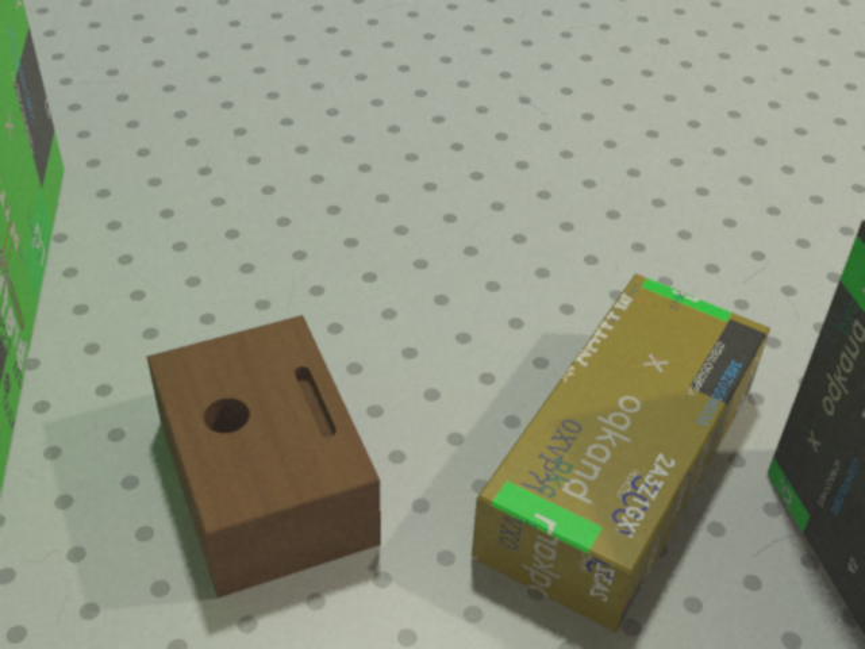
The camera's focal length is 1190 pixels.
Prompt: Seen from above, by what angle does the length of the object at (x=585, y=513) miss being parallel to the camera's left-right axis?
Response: 59°

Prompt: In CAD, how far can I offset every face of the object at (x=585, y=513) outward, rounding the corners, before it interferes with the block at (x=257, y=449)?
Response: 2.6 cm

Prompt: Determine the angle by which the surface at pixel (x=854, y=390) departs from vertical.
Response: 0°

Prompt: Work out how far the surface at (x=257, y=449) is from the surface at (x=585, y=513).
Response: 9.0 cm

